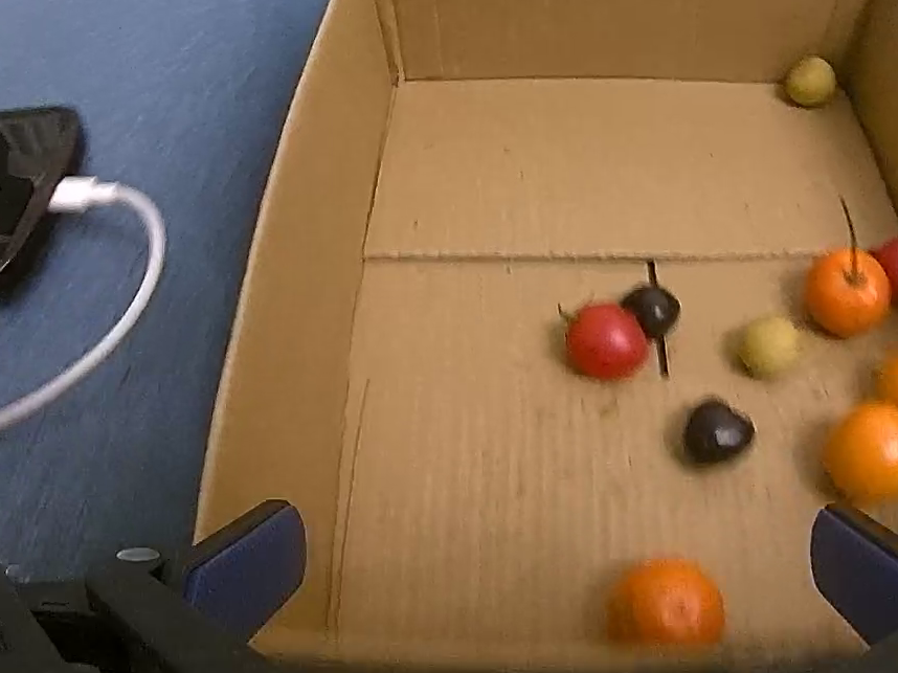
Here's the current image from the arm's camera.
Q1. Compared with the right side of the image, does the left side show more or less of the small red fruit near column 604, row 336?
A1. less

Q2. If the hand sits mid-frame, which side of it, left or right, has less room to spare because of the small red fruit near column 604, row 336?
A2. right

